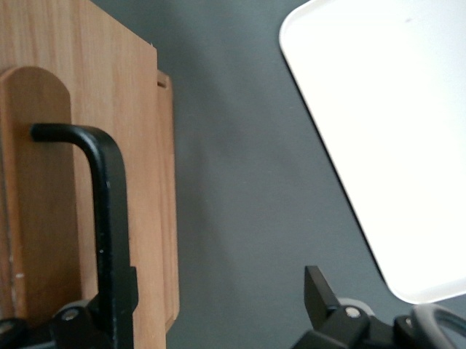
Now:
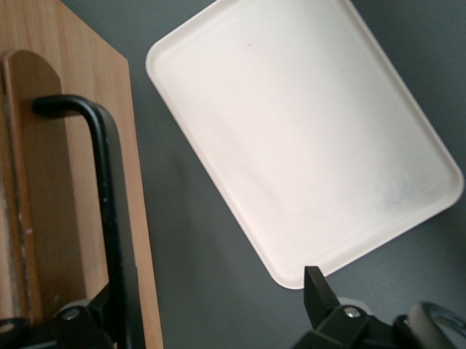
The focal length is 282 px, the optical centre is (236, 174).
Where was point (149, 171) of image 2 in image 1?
[263, 155]
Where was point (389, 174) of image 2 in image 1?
out of view
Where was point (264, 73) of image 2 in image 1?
[419, 57]
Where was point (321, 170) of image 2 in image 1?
out of view
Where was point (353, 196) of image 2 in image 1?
out of view
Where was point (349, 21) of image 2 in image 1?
out of view
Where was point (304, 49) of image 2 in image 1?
out of view
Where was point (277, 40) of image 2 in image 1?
[446, 17]
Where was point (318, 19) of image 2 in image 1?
out of view
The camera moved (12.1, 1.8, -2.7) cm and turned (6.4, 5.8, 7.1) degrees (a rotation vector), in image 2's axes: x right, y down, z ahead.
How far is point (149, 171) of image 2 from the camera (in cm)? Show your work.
Same point in image 1: (263, 155)
Lens distortion: small
Without the rotation = (263, 155) rotated by (-6.4, -5.8, -7.1) degrees = (234, 185)
Disparity in x = 234 − 149 = 85 px
Pixels from centre = 234 − 236 = -2 px
Depth = (focal length × move right − pixels from centre × move ahead) / disparity = (282 × 12.1 − (-2) × (-2.7)) / 85 = (3412.2 − 5.4) / 85 = 3406.8 / 85 = 40.1 cm
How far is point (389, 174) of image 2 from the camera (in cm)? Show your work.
Same point in image 1: out of view, so can't triangulate
Depth ≈ 36.2 cm
